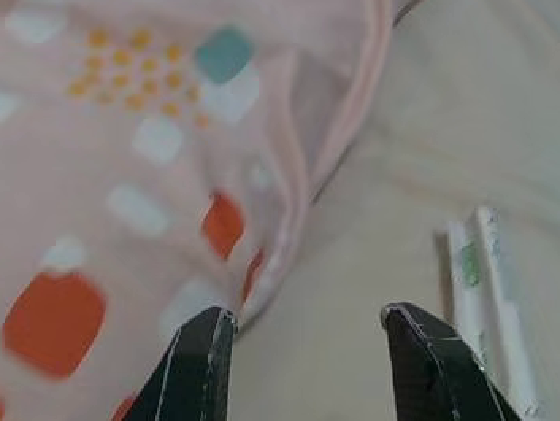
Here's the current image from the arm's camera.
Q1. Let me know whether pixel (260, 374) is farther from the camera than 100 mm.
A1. yes

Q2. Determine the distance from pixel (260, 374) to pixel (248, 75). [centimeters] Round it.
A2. approximately 13 cm

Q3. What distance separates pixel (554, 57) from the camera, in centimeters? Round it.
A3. approximately 46 cm

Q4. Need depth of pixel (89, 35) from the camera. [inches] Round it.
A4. approximately 10 in

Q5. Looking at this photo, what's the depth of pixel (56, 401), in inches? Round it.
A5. approximately 7 in

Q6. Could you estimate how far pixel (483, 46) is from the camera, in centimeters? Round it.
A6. approximately 46 cm

